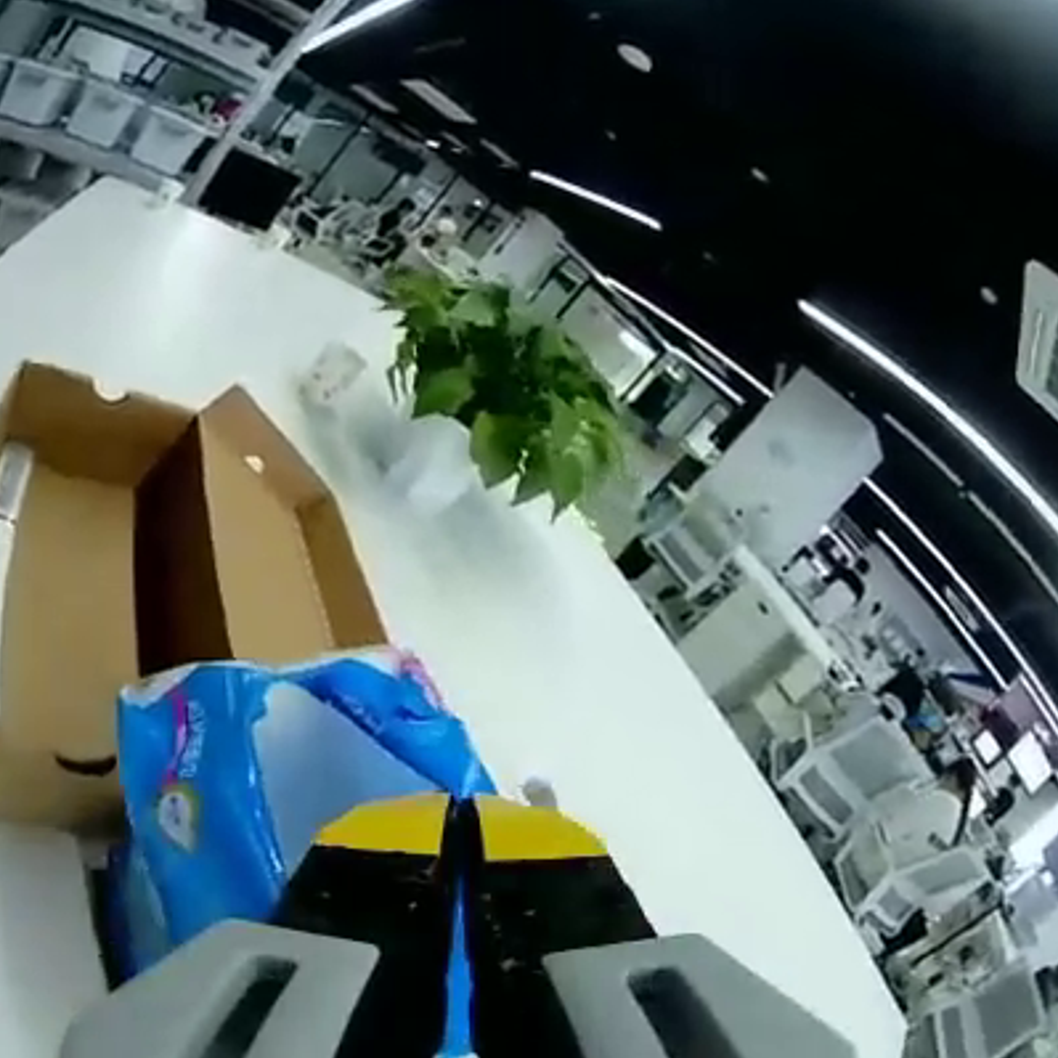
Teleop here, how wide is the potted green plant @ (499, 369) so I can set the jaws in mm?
163

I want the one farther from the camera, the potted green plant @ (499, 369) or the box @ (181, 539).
potted green plant

